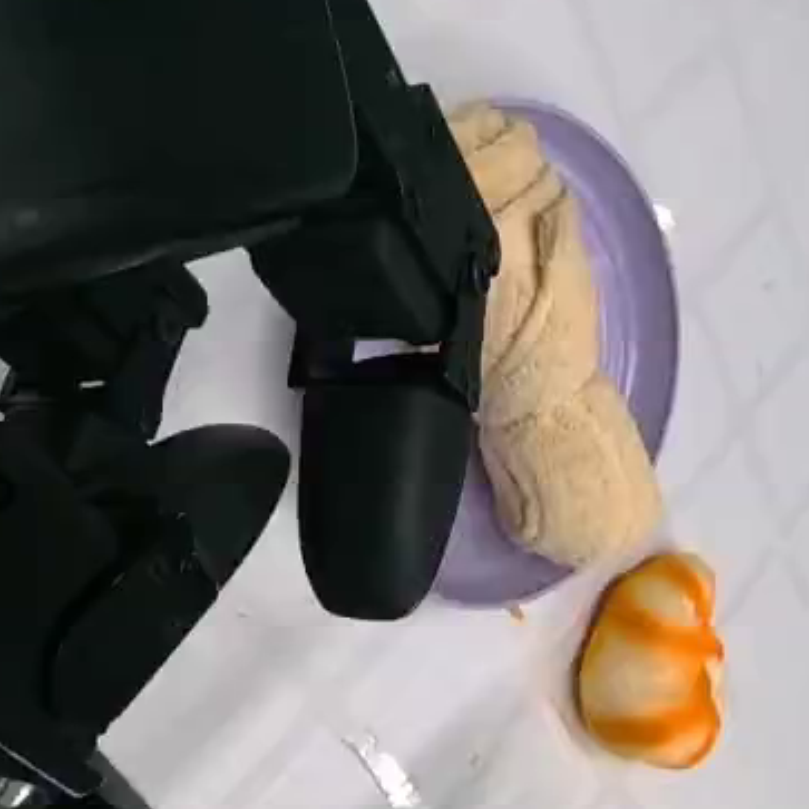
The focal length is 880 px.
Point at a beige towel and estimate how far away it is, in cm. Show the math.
Location: (564, 455)
Opposite edges: (471, 108), (594, 560)
Size in the image = sqrt((594 - 471)^2 + (560 - 108)^2) = 468 px
Actual size ≈ 18.1 cm
Depth = focal length * actual size / size in the image = 880 * 18.1 / 468 = 34.0 cm
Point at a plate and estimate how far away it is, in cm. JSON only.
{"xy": [484, 569], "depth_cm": 36.5}
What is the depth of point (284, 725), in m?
0.330
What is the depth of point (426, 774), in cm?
37.6
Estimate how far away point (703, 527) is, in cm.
47.3
